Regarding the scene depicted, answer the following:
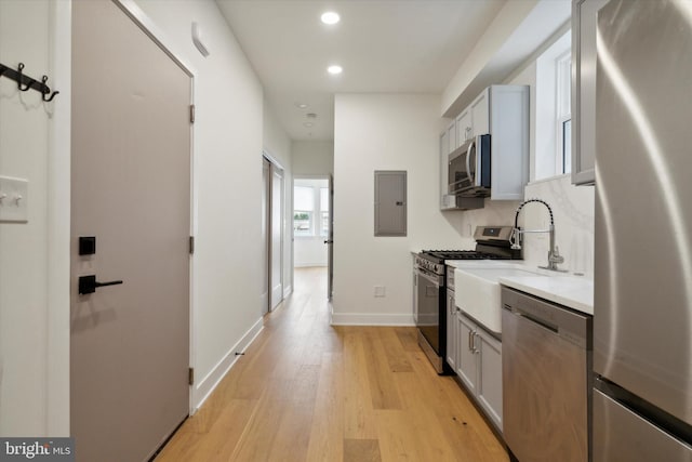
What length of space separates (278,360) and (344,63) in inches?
115

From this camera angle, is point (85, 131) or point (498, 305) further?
point (498, 305)

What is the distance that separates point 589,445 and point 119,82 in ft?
7.21

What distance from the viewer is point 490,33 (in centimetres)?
260

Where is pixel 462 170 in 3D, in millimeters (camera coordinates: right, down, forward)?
(1101, -574, 3029)

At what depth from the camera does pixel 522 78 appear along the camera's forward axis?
2.69 meters

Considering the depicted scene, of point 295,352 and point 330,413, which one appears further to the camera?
point 295,352

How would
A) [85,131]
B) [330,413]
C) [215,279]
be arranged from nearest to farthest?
[85,131] → [330,413] → [215,279]

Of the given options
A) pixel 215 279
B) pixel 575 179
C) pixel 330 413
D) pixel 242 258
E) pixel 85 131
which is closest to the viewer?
pixel 85 131

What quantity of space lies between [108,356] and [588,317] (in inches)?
70.0

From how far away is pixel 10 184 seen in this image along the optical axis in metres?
0.91

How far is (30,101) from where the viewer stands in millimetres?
980

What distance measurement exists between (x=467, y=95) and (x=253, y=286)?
9.82 ft

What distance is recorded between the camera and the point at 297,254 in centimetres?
1019

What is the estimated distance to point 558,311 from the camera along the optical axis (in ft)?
3.80

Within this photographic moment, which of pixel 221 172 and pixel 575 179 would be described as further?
pixel 221 172

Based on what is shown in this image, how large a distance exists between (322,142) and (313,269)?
4.59m

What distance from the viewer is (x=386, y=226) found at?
3957 mm

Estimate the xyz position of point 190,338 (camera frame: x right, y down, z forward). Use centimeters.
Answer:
(-96, 66, 198)

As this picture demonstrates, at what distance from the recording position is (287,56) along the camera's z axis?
10.2 feet

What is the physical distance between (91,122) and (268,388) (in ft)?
6.39

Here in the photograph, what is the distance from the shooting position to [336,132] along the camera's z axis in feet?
12.9

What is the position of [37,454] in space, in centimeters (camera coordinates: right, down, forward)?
(-97, 71, 101)
